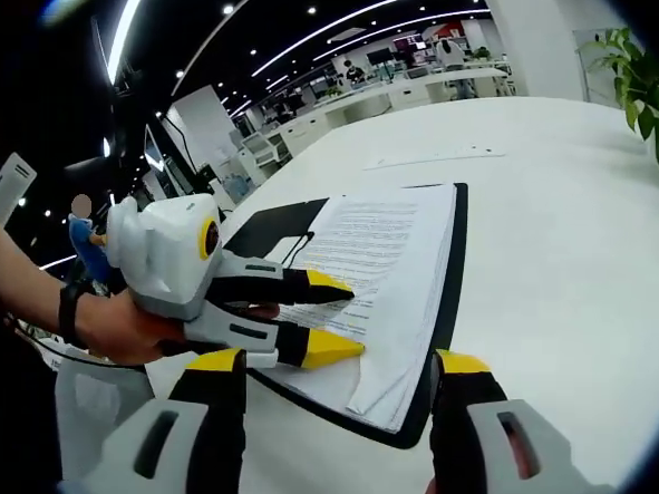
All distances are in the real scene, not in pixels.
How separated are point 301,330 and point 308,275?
2.50 inches

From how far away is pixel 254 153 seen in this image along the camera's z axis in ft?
10.33

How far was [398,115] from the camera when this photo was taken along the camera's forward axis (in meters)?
0.80

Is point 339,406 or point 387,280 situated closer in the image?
point 339,406

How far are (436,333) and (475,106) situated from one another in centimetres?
79.4

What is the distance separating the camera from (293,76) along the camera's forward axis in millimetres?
4667

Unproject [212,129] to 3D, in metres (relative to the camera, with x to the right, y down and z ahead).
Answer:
(-2.289, -2.300, 3.798)

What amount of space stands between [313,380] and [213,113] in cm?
516.0

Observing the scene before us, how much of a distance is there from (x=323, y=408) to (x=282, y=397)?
43 mm

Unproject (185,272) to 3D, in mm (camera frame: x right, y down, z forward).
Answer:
(-85, 15, 120)

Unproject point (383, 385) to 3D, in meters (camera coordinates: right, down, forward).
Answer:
(0.037, 0.097, 0.142)

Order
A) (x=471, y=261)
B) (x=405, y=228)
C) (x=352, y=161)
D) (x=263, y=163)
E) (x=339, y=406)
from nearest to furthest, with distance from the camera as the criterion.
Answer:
(x=339, y=406) → (x=471, y=261) → (x=405, y=228) → (x=352, y=161) → (x=263, y=163)

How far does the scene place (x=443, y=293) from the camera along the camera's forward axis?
0.19 meters

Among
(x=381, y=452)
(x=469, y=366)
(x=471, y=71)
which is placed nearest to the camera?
(x=469, y=366)

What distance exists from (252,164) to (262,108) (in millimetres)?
2413

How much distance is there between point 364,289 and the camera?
0.729 feet

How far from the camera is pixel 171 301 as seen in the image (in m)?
0.12

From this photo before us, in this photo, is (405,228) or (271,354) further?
(405,228)

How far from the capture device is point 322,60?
4503 millimetres

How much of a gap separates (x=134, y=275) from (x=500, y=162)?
0.46 m

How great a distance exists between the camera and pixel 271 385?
191mm

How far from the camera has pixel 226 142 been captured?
398.5 centimetres
